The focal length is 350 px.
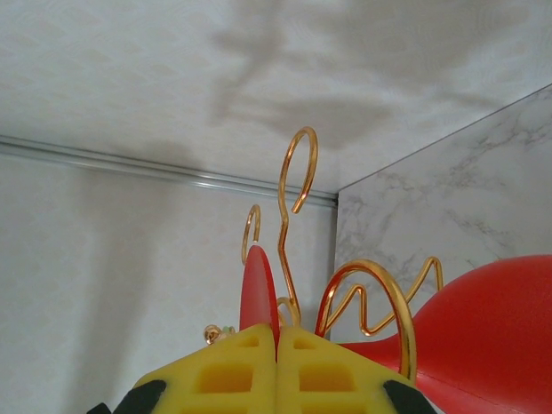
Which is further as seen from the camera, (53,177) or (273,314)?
(53,177)

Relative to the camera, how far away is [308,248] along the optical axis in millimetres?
897

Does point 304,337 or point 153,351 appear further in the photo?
point 153,351

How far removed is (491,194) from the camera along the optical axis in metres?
0.427

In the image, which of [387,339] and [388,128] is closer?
[387,339]

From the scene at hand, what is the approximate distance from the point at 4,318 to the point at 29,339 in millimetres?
64

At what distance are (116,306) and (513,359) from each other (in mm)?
771

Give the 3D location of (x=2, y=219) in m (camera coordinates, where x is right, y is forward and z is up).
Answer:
(-0.564, 0.710, -0.027)

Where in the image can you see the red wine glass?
(259, 286)

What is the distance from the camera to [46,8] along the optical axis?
31.2 cm

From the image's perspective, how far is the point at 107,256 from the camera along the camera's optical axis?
752mm

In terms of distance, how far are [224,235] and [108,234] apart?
0.257 metres

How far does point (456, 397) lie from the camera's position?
0.117 m

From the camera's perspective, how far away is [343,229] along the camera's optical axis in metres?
0.803

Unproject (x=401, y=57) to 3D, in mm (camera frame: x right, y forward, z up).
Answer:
(125, 348, 149)

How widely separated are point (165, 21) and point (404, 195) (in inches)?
17.72

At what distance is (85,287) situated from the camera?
2.390ft

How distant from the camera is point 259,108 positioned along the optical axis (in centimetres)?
47.7
